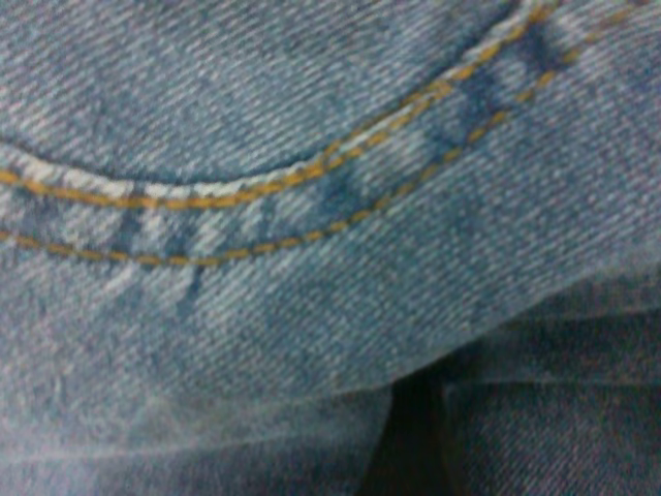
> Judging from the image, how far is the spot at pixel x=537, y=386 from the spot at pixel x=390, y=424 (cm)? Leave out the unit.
2.7
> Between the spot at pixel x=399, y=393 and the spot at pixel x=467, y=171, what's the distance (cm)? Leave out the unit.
4.2
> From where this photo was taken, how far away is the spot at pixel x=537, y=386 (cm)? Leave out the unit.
10.7
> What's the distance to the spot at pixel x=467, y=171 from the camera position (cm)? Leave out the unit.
8.3
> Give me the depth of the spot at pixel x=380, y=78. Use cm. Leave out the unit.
8.5
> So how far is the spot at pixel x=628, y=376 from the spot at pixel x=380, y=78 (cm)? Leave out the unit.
6.3
